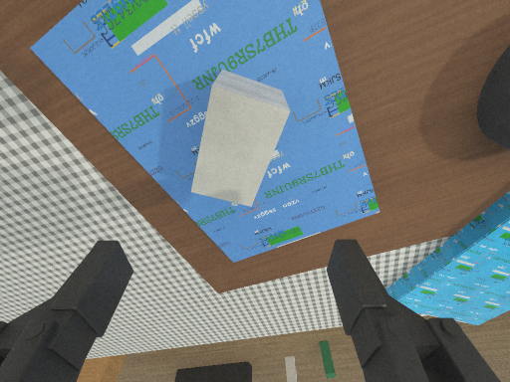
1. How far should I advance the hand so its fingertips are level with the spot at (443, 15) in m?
about 0.111 m
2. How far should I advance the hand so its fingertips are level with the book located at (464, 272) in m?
about 0.091 m
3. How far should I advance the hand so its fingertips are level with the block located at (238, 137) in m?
about 0.056 m
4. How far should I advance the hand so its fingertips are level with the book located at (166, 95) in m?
about 0.100 m
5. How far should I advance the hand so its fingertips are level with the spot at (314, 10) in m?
about 0.100 m
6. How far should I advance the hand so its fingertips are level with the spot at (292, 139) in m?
about 0.100 m
